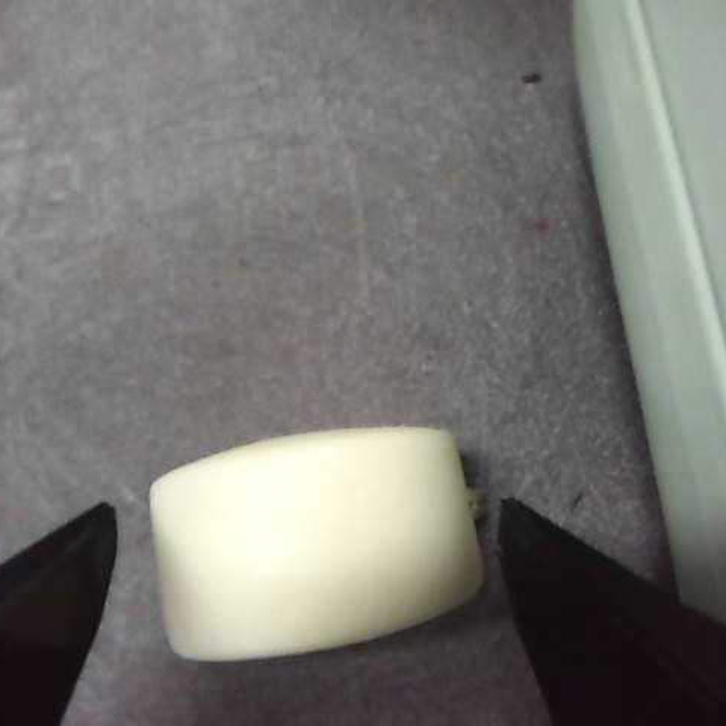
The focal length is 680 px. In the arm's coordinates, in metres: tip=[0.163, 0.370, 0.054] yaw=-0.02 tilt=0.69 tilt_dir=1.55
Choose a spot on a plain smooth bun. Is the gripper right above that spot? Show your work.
Plain smooth bun: at (318, 558)
Spot straight below the gripper: (312, 524)
Error right in the picture ≈ 0.000 m
Error up in the picture ≈ -0.006 m
Picture right, in the arm's axes = (cos(yaw), sin(yaw)) = (cos(-0.02), sin(-0.02)) = (1.000, -0.020)
Picture up, in the arm's axes = (-sin(yaw), cos(yaw)) = (0.020, 1.000)
Move = error right × picture right + error up × picture up = 0.000 × (1.000, -0.020) + (-0.006) × (0.020, 1.000) = (0.000, -0.006) m
Goal = tip + move = (0.163, 0.370) + (0.000, -0.006) = (0.163, 0.364) m
Length of the move = √(0.000² + (-0.006)²) = 0.006 m
Lined up (within 0.02 m)? 0.006 < 0.02, so yes
